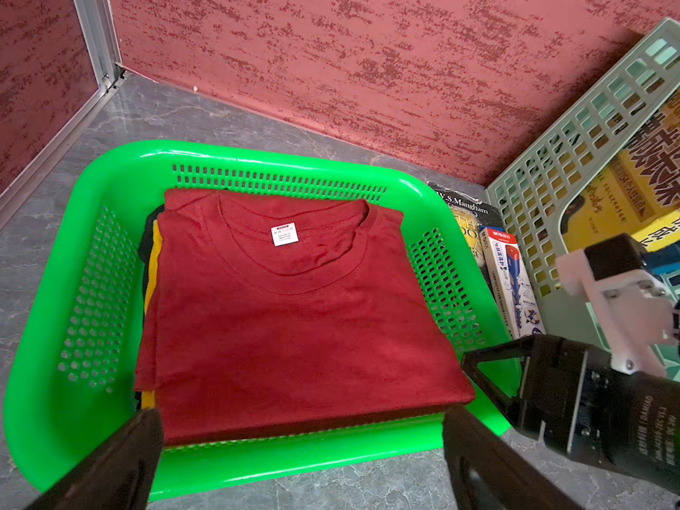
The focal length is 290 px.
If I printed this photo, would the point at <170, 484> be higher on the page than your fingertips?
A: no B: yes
A
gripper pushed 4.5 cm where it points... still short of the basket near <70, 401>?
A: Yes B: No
A
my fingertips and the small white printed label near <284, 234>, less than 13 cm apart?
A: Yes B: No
B
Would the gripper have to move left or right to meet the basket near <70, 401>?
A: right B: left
B
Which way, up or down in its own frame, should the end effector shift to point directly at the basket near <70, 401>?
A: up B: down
B
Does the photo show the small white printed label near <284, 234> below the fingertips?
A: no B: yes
A
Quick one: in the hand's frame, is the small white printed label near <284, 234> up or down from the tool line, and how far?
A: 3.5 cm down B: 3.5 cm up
A
